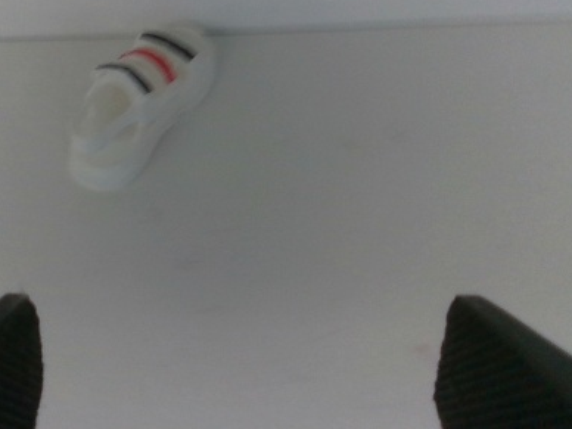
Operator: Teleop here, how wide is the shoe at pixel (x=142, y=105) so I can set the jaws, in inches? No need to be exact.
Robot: Approx. 2 inches.
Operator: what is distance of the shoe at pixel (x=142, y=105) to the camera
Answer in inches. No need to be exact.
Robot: Approx. 15 inches.
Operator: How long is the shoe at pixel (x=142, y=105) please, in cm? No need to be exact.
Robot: Approx. 13 centimetres.
